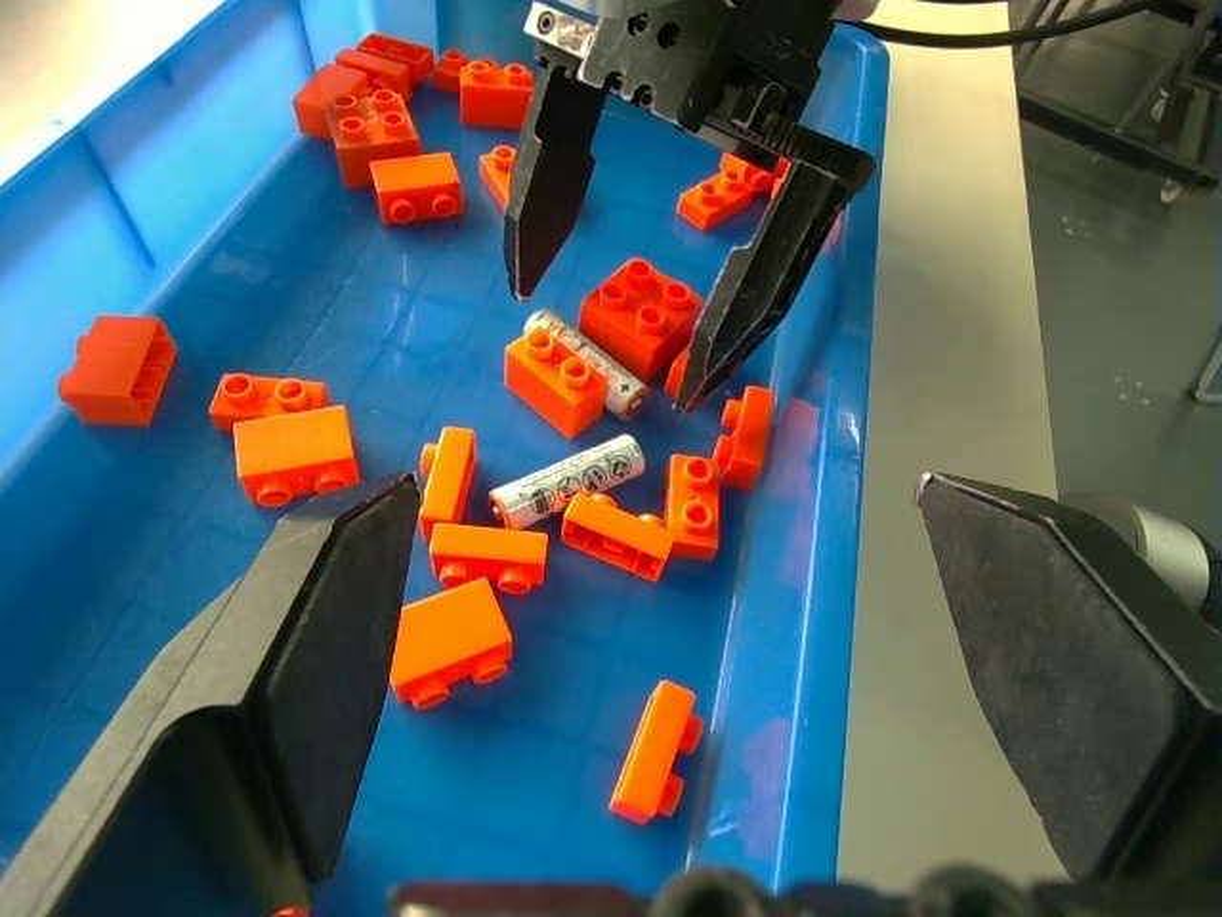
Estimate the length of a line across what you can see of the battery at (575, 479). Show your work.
Actual size: about 4.5 cm
Opposite edges: (496, 513), (641, 452)
Size in the image = sqrt((641 - 496)^2 + (513 - 452)^2) = 157 px
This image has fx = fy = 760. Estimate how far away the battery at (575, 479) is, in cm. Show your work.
Distance = focal length * actual size / size in the image = 760 * 4.5 / 157 = 21.8 cm
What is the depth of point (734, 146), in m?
0.194
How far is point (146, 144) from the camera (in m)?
0.220
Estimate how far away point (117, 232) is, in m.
0.217
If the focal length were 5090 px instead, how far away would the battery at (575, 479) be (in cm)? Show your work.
Distance = focal length * actual size / size in the image = 5090 * 4.5 / 157 = 145.9 cm
